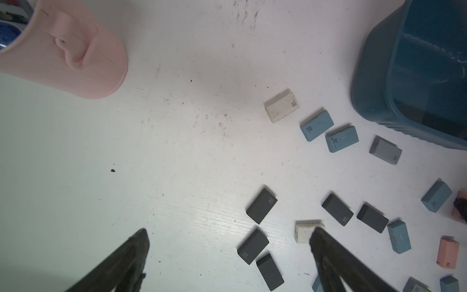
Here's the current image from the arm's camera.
[request] Would the fingertips stop short of being level with the dark eraser at [260, 208] if the gripper moved 30cm the way it points? Yes or no?
[reply] No
[request] Does the gripper move away from the dark eraser at [260, 208] when it travels right? Yes or no?
[reply] No
[request] With the dark eraser at [260, 208] as the reference, is the black eraser at [333, 205] to its left or right in the image?
[reply] Right
[request] Which vertical direction in the image should the gripper move in to avoid contact with the off-white eraser at [284, 105]?
[reply] Down
